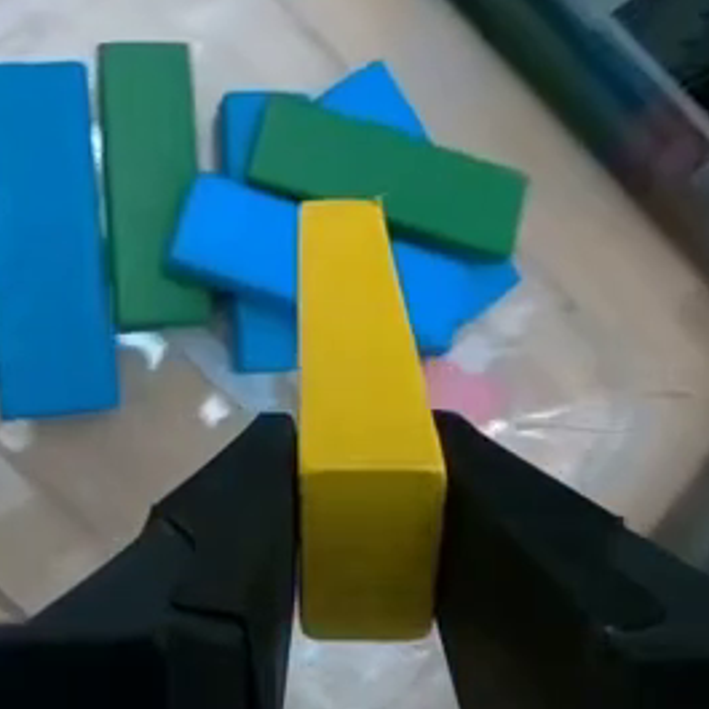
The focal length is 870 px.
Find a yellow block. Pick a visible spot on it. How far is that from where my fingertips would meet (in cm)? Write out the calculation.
Where the fingertips would meet: pixel (372, 443), depth ≈ 10.9 cm
Yellow block: pixel (373, 474), depth ≈ 8.7 cm
Forward = object depth - fingertip depth = 8.7 - 10.9 = -2.2 cm
Right of the fingertips ≈ -0.2 cm
Down from the fingertips ≈ -0.1 cm
Distance = sqrt(forward^2 + right^2 + down^2) = sqrt((-2.2)^2 + (-0.2)^2 + (-0.1)^2) = 2.2 cm
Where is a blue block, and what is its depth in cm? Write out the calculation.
Pixel: (46, 263)
Opposite edges: (28, 66), (60, 412)
Size in the image = sqrt((60 - 28)^2 + (412 - 66)^2) = 347 px
True size ≈ 8.8 cm
Distance from the camera = focal length * true size / size in the image = 870 * 8.8 / 347 = 22.1 cm
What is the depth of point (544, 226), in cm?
26.8
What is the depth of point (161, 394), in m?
0.236
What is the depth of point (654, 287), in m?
0.274
